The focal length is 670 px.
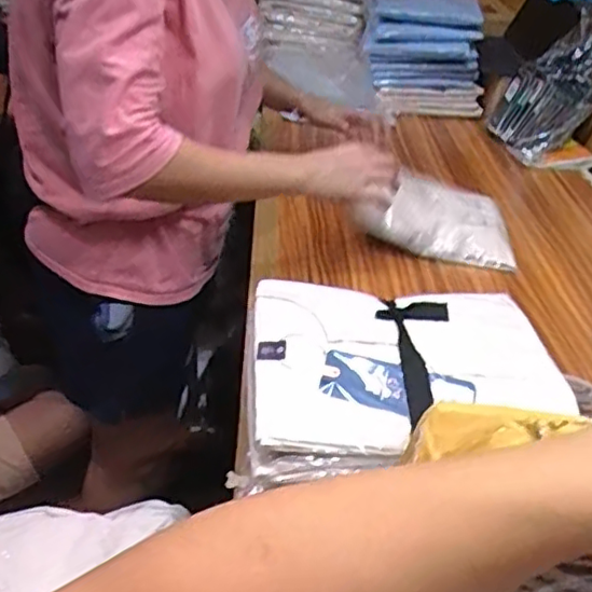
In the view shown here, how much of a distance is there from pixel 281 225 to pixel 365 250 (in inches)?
4.93

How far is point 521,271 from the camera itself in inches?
36.45

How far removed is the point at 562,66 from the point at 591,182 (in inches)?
8.81

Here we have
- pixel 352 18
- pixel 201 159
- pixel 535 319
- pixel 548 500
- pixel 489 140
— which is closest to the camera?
pixel 548 500

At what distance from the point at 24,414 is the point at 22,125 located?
2.688 ft

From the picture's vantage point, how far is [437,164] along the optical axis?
4.029ft

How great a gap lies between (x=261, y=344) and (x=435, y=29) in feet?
3.298

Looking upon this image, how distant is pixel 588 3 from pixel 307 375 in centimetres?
101.7

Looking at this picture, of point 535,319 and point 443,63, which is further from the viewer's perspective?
point 443,63

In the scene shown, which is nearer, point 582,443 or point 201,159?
point 582,443

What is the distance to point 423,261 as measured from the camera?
93.2 cm

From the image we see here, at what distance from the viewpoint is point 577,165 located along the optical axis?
1.237 metres

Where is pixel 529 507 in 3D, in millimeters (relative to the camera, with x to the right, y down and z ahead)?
(71, 65, 206)

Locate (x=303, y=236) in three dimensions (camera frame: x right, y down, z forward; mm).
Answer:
(11, -85, 956)

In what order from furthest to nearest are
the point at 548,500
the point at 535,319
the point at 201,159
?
the point at 535,319 > the point at 201,159 > the point at 548,500

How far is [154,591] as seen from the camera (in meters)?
0.216

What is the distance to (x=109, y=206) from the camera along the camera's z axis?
81.2cm

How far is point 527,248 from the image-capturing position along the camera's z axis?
97.6cm

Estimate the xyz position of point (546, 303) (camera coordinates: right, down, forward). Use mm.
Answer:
(327, 10, 877)

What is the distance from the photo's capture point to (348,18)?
62.11 inches

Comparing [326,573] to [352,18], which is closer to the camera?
[326,573]

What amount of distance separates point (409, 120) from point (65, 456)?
3.431 ft

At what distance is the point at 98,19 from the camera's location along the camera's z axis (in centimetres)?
64.8
